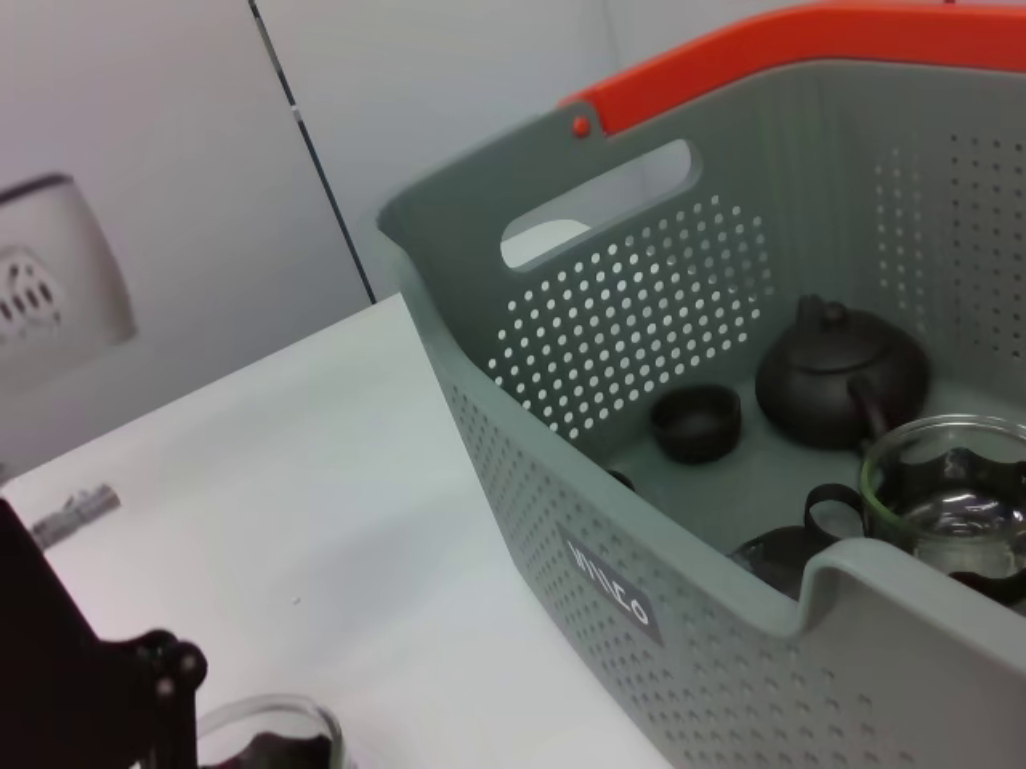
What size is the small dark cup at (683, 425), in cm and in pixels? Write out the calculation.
Actual size ≈ 4.6 cm
Edges: (649, 429), (740, 420)
Apparent size = √((740 - 649)² + (429 - 420)²) = 91 px
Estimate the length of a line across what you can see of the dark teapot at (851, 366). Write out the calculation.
Actual size ≈ 7.3 cm
Edges: (805, 444), (881, 318)
Apparent size = √((881 - 805)² + (444 - 318)²) = 147 px
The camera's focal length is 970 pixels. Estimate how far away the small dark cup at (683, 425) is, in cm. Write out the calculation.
Distance = focal length · actual size / apparent size = 970 · 4.6 / 91 = 49.0 cm
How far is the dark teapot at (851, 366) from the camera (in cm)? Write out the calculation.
Distance = focal length · actual size / apparent size = 970 · 7.3 / 147 = 48.2 cm
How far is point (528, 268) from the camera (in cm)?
45.5
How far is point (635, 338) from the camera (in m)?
0.50
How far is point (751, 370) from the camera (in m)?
0.54
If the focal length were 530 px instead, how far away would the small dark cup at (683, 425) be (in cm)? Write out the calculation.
Distance = focal length · actual size / apparent size = 530 · 4.6 / 91 = 26.8 cm
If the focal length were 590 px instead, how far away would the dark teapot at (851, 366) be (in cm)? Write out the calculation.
Distance = focal length · actual size / apparent size = 590 · 7.3 / 147 = 29.3 cm
